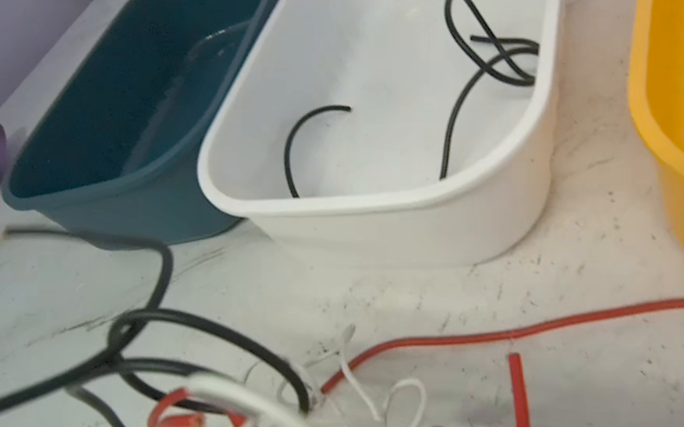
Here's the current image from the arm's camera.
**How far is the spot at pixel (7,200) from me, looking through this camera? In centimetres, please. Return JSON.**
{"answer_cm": 32.1}

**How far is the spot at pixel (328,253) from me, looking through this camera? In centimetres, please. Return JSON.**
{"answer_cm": 23.7}

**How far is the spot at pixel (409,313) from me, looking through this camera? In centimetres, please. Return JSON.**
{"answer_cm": 23.0}

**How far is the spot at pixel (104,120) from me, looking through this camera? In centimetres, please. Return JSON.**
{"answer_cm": 40.6}

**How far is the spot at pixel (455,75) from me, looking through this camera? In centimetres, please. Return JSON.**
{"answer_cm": 30.3}

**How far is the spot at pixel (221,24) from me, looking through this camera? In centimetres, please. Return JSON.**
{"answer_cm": 47.1}

